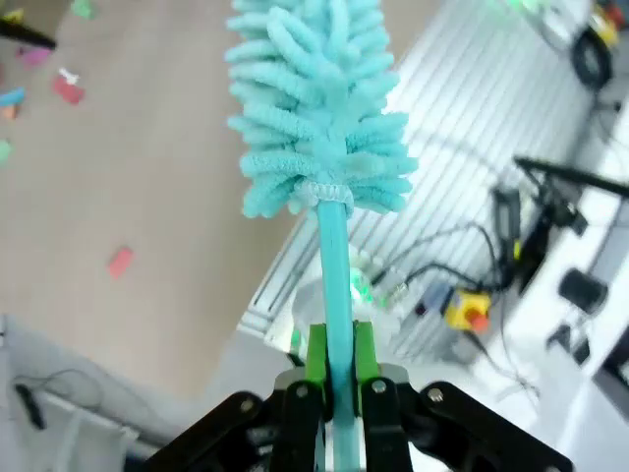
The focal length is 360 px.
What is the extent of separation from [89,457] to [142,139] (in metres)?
2.177

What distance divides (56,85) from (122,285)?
0.924 feet

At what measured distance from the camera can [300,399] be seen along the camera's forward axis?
0.099 m

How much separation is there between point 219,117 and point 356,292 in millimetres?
347

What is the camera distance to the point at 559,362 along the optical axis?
53.6 centimetres

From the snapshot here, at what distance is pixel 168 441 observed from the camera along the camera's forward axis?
5.330ft

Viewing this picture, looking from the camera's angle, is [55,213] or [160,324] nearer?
[55,213]

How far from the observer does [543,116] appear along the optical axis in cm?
62.6

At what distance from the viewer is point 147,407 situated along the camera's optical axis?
5.033 feet

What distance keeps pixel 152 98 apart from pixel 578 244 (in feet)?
2.684

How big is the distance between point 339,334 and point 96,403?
6.426 ft

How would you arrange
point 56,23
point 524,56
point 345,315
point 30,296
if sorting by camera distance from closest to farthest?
point 345,315 < point 56,23 < point 30,296 < point 524,56

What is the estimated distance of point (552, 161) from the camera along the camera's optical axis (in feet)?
2.185

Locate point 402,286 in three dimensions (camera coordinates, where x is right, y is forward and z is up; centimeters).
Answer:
(14.9, 60.6, -7.8)

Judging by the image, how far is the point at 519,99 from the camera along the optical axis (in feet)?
1.979

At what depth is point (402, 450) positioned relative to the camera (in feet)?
0.253

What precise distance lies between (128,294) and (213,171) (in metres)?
0.209

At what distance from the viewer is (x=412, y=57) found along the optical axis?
54.5 cm

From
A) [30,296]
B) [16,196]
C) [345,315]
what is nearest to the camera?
[345,315]

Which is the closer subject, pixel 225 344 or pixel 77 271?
pixel 77 271

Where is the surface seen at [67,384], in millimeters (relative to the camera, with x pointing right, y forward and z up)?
(-1288, 1414, -739)

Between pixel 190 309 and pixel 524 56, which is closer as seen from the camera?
pixel 190 309

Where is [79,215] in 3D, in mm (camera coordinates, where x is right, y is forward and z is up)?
(-307, 389, 33)
